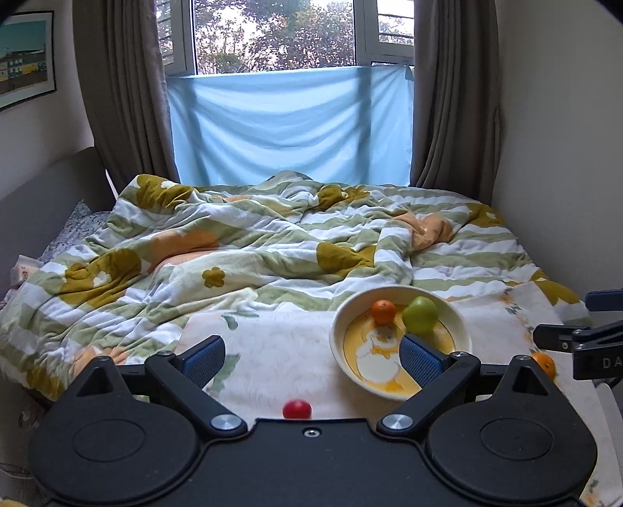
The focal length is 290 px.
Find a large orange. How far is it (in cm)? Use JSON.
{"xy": [384, 310], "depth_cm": 39.1}
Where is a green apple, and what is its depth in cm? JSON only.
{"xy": [420, 316], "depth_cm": 36.2}
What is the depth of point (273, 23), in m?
1.025
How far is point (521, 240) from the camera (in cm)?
102.0
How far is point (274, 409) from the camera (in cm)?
31.1
